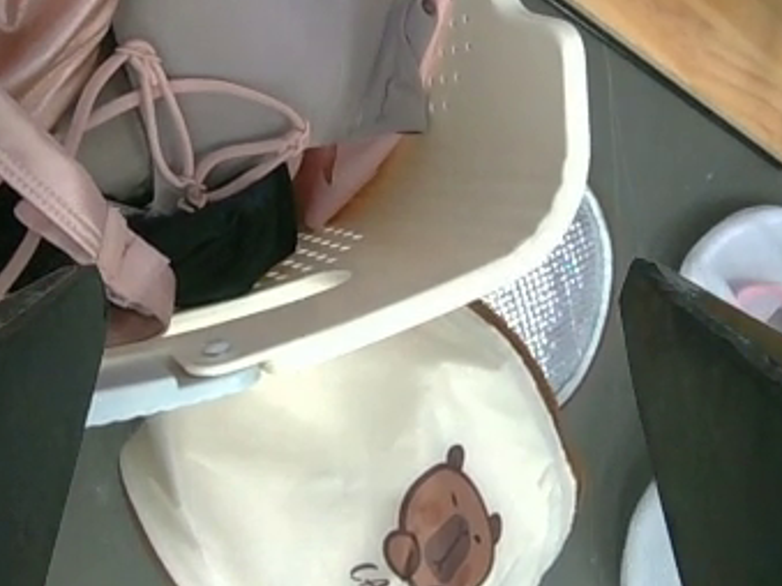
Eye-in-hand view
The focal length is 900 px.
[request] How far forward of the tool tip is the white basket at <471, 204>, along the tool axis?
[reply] 12.2 centimetres from the fingertips.
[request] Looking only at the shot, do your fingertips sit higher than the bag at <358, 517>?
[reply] Yes.
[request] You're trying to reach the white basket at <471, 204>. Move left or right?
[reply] right
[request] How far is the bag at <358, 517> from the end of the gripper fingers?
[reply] I estimate 21.2 centimetres.
